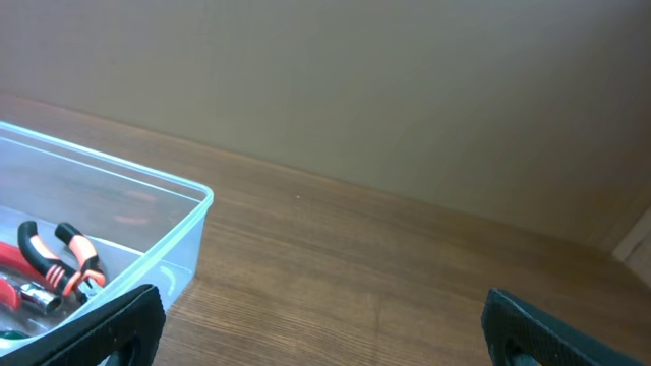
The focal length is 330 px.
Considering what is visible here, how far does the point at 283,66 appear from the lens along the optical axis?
0.572 meters

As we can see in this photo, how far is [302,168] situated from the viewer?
64.8 centimetres

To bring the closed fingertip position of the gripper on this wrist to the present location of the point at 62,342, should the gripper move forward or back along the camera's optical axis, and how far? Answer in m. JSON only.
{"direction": "back", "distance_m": 0.033}

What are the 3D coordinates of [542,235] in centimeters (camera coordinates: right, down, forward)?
(43.2, 10.5, 64.2)

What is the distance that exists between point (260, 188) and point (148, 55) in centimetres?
32.5

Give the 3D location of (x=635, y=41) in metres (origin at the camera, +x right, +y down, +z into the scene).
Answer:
(0.476, -0.214, 0.499)

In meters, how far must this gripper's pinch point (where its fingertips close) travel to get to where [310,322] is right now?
0.251

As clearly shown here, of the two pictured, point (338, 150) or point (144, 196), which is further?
point (338, 150)

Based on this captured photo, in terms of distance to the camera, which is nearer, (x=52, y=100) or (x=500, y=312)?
(x=500, y=312)

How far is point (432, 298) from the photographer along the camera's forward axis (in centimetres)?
39.7

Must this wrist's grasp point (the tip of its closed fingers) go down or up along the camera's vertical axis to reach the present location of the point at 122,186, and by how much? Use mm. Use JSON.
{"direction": "up", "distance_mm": 30}

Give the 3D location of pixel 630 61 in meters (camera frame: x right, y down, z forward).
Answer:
(0.479, -0.188, 0.510)

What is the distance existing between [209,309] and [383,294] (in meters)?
0.194

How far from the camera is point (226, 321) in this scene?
0.986ft

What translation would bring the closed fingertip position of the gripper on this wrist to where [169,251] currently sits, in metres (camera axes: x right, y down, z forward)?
(-0.111, 0.016, 0.145)

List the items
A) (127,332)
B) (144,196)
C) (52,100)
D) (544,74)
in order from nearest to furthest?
1. (127,332)
2. (144,196)
3. (544,74)
4. (52,100)

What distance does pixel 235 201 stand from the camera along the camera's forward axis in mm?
487

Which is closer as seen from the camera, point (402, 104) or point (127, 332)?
point (127, 332)

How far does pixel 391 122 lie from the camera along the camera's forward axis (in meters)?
0.591

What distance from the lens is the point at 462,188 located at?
0.628 meters

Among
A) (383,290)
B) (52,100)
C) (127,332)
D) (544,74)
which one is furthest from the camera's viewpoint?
(52,100)

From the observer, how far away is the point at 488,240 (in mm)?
569

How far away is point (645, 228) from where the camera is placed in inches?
23.84

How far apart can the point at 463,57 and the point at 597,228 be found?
0.430m

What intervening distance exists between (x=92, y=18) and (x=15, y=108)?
213 mm

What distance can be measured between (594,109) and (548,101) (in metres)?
0.076

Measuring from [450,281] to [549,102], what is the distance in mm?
356
